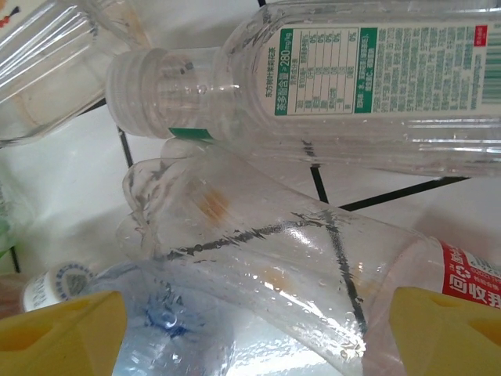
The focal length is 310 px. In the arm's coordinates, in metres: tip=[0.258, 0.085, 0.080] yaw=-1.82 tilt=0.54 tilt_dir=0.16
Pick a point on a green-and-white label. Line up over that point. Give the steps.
Green-and-white label: at (329, 78)
Spot straight below the gripper: (285, 263)
Error right in the picture ≈ 0.023 m
Error up in the picture ≈ 0.070 m
Picture right, in the arm's axes = (cos(yaw), sin(yaw)) = (cos(-1.82), sin(-1.82)) = (-0.247, -0.969)
Picture up, in the arm's axes = (-sin(yaw), cos(yaw)) = (0.969, -0.247)
Move = error right × picture right + error up × picture up = 0.023 × (-0.247, -0.969) + 0.070 × (0.969, -0.247) = (0.062, -0.040) m
New position = tip + move = (0.258, 0.085) + (0.062, -0.040) = (0.320, 0.045) m
Length of the move = √(0.062² + (-0.040)²) = 0.074 m
Already lined up (within 0.02 m)? 0.074 ≥ 0.02, so no
